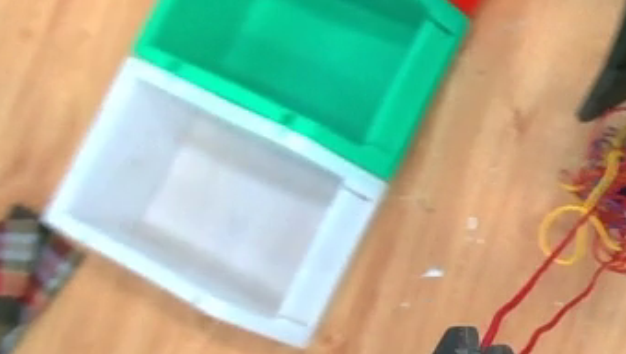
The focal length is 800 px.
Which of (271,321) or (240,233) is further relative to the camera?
(240,233)

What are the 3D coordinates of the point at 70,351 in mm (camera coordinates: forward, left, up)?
(616, 172, -128)

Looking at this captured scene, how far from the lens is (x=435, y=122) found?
0.55 m

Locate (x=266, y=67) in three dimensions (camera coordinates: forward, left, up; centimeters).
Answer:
(60.8, 3.0, 7.8)

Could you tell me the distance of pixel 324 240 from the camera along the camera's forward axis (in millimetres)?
512

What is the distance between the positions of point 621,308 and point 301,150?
223 millimetres

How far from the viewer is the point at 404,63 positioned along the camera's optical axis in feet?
1.70

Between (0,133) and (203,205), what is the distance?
19.0 centimetres

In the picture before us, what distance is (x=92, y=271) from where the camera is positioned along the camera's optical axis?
2.050 ft

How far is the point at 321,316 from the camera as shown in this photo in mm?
531

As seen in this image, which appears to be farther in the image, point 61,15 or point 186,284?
point 61,15

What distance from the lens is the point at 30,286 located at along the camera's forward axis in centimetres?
63.2

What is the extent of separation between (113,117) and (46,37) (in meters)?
0.17

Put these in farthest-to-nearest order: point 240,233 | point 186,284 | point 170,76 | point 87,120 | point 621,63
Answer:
point 87,120 > point 240,233 > point 170,76 > point 186,284 > point 621,63

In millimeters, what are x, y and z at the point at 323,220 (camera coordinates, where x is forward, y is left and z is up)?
(515, -8, -28)

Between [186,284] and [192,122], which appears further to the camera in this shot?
[192,122]

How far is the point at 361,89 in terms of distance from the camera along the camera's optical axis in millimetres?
574

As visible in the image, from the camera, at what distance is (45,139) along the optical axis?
0.67m

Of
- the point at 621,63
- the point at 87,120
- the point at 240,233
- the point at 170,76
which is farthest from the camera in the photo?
the point at 87,120

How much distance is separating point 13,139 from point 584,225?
446 millimetres

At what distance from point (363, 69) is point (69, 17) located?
0.25 m

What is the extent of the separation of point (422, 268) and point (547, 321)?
92mm

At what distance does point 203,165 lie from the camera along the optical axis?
60.9 cm
